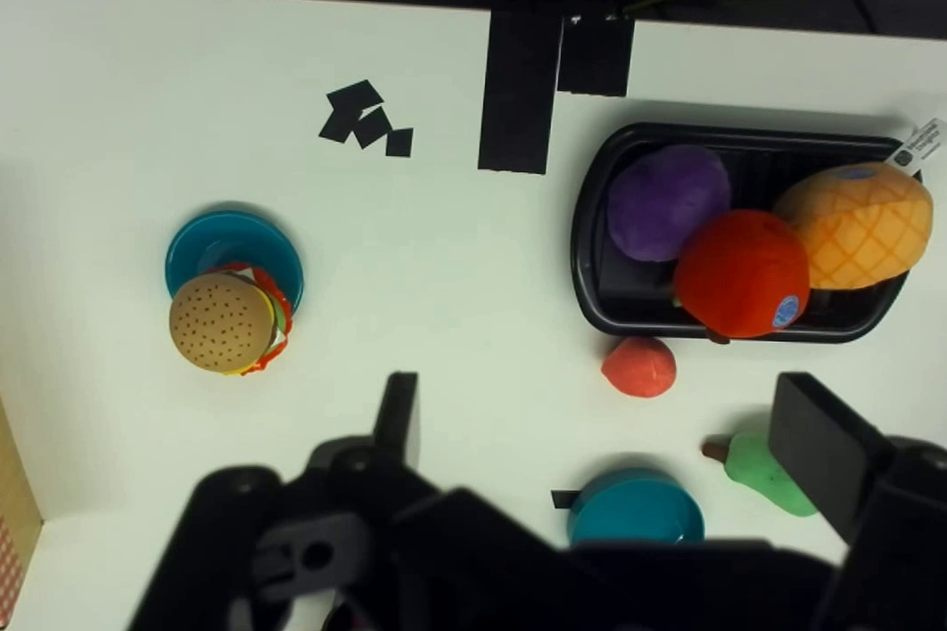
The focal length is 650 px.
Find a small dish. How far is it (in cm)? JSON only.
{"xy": [235, 237], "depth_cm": 48.4}
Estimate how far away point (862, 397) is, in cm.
54.9
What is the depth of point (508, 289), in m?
0.508
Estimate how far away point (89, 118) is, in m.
0.457
